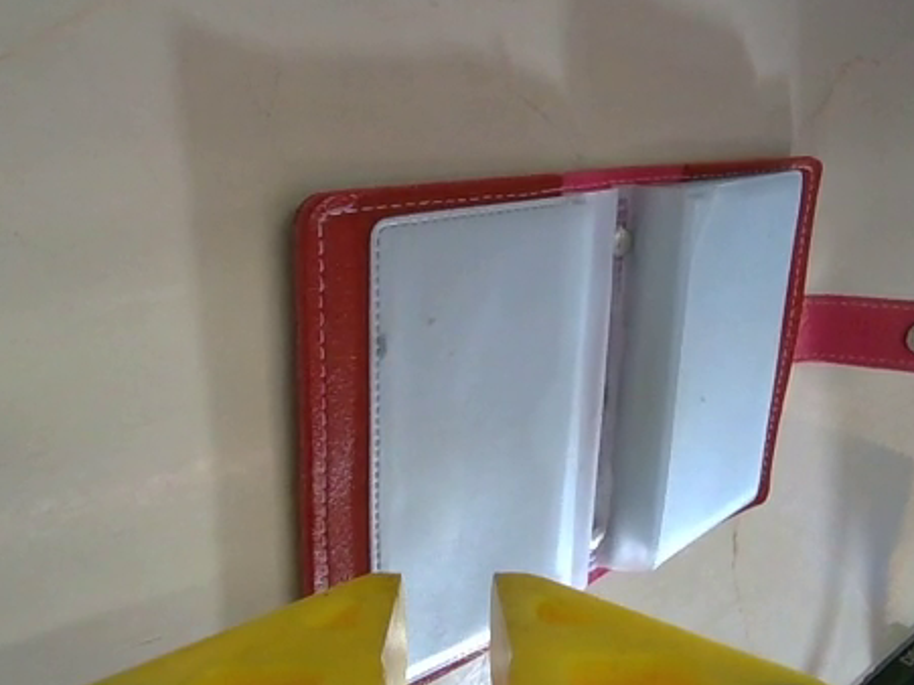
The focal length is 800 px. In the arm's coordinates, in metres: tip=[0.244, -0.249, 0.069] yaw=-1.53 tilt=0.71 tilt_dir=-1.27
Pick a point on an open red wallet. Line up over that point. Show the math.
Open red wallet: pixel (335, 402)
Where the gripper would land: (247, 464)
Error right in the picture ≈ 0.013 m
Error up in the picture ≈ 0.009 m
Picture right, in the arm's axes = (cos(yaw), sin(yaw)) = (cos(-1.53), sin(-1.53)) = (0.041, -0.999)
Picture up, in the arm's axes = (-sin(yaw), cos(yaw)) = (0.999, 0.041)
Move = error right × picture right + error up × picture up = 0.013 × (0.041, -0.999) + 0.009 × (0.999, 0.041) = (0.010, -0.013) m
New position = tip + move = (0.244, -0.249) + (0.010, -0.013) = (0.254, -0.262) m
Length of the move = √(0.010² + (-0.013)²) = 0.016 m
Lined up already (within 0.02 m)? 0.016 < 0.02, so yes
